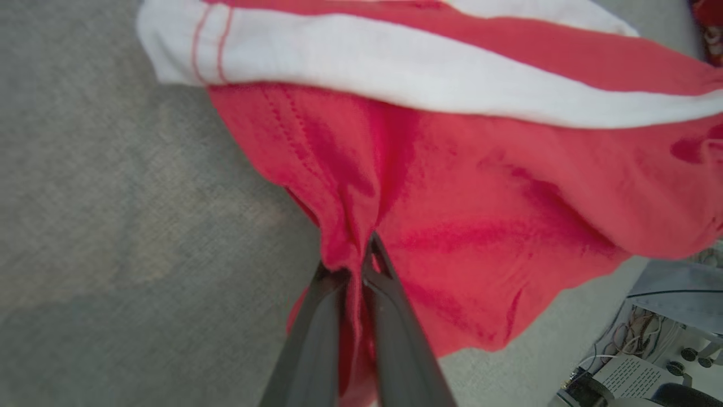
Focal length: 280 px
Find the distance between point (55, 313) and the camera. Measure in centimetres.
9.0 centimetres.

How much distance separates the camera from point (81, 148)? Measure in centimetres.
That's 8.8 centimetres.

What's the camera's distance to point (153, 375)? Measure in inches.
4.1 inches from the camera.

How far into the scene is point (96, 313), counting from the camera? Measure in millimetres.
The depth is 94 millimetres.

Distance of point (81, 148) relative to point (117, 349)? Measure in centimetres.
They're about 7.2 centimetres apart.

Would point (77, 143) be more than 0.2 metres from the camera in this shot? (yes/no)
No.

